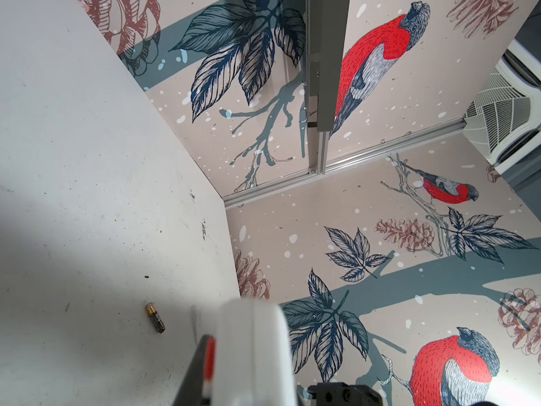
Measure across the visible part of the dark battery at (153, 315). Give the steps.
Actual span: about 4.5 cm
Endpoints: (147, 303), (162, 332)
Span in the image = sqrt((162 - 147)^2 + (332 - 303)^2) = 33 px
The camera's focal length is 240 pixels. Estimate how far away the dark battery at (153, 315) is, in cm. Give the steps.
Distance = focal length * actual span / span in the image = 240 * 4.5 / 33 = 32.7 cm
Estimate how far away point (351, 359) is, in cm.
73.2
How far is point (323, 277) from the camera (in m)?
0.836
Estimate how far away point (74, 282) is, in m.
0.233
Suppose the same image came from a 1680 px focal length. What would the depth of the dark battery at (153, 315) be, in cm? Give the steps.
Distance = focal length * actual span / span in the image = 1680 * 4.5 / 33 = 229.1 cm
